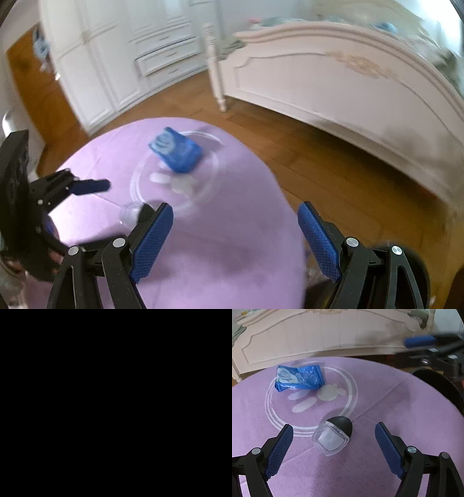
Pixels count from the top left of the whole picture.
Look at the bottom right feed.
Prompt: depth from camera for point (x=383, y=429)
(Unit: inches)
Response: 4.1 inches

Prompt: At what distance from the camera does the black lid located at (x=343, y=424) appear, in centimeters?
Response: 15.4 centimeters

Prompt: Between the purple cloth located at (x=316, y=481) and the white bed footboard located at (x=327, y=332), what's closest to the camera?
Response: The purple cloth

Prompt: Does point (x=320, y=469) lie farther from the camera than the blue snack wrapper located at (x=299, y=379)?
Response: No

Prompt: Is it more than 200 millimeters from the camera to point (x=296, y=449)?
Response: No

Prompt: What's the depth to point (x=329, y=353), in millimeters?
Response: 952 millimeters

